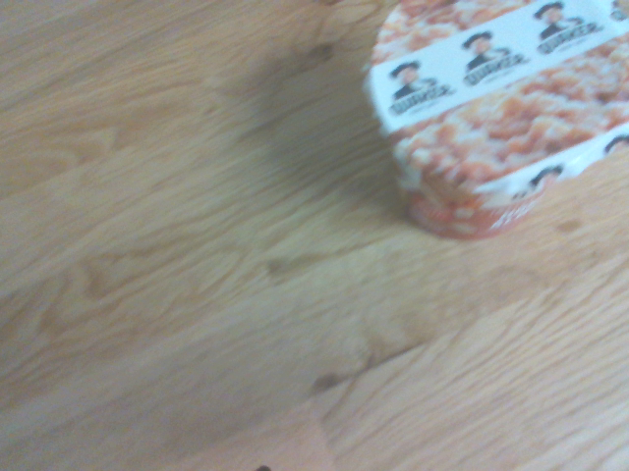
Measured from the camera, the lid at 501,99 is 20cm away.
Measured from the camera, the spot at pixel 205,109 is 32cm away.
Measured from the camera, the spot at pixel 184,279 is 28cm away.
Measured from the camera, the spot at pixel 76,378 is 27cm away.
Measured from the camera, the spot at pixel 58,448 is 26cm away.
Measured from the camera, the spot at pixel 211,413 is 26cm away.
